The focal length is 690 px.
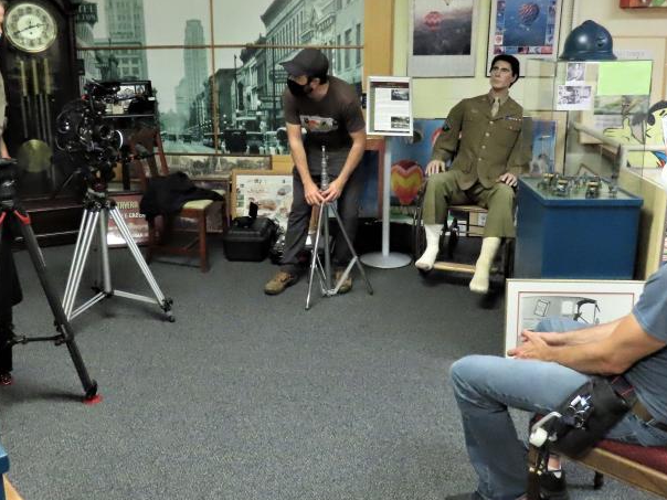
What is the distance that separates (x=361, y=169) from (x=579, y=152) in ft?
4.08

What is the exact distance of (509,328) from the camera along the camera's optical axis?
9.24ft

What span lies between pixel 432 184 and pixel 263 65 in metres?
1.80

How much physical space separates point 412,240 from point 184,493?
9.46 ft

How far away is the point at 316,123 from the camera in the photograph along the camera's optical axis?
157 inches

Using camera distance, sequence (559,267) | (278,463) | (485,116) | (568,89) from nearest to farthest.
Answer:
(278,463)
(559,267)
(568,89)
(485,116)

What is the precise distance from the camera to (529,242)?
10.1ft

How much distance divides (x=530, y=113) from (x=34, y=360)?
322 centimetres

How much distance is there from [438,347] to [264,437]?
1.09 m

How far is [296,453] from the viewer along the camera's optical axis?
2.42m

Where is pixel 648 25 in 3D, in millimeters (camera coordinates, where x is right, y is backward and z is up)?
(2096, -4617, 1494)

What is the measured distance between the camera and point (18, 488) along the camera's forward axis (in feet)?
7.22

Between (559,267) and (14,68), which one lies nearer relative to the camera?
(559,267)

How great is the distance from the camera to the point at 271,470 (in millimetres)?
2315

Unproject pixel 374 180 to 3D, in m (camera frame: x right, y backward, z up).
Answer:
(0.29, -4.90, 0.50)

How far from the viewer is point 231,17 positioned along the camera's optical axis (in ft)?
16.3

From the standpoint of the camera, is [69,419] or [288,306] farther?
[288,306]

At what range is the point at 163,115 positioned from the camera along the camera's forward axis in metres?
5.19

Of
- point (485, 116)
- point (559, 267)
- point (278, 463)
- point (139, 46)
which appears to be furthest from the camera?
point (139, 46)

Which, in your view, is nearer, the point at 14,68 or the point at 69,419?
the point at 69,419

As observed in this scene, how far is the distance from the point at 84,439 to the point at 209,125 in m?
3.15

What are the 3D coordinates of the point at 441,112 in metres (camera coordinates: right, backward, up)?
(0.77, -4.93, 0.99)

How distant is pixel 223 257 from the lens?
4.64 metres
